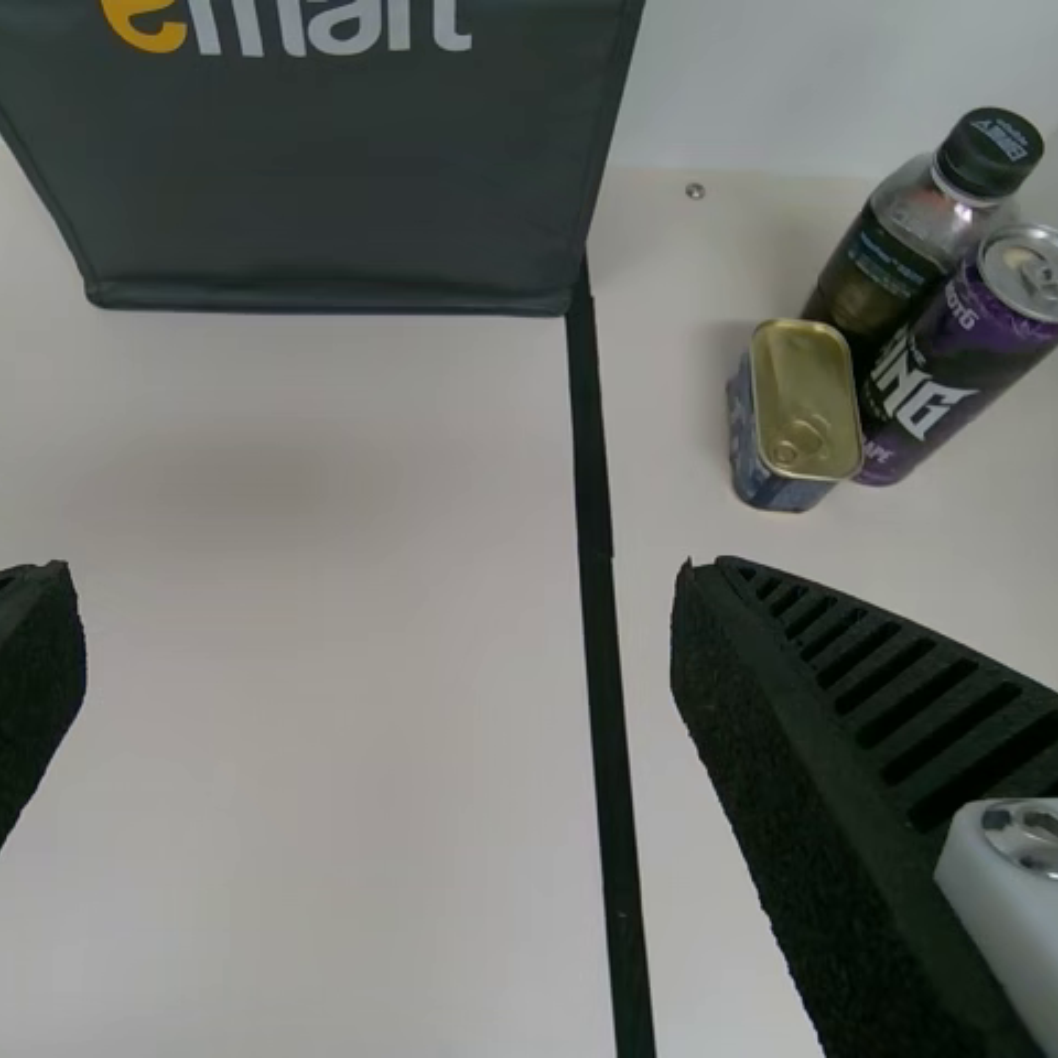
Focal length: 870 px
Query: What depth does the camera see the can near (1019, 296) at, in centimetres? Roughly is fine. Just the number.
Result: 37
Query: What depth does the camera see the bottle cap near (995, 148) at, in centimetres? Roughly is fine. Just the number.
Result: 38
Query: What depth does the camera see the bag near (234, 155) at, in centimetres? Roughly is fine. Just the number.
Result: 41
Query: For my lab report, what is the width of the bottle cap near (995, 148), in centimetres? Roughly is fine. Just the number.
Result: 4
